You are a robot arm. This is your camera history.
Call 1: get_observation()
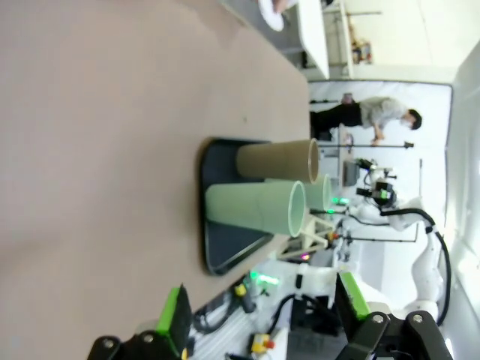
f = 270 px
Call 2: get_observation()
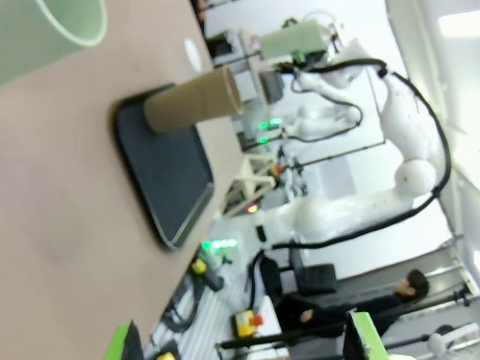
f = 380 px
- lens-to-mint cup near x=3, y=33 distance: 20 cm
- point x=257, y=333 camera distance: 119 cm
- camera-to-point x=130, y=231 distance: 51 cm
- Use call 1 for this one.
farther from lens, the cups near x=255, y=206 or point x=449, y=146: point x=449, y=146
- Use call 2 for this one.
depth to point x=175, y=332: 83 cm
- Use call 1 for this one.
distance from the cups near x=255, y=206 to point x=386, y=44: 447 cm
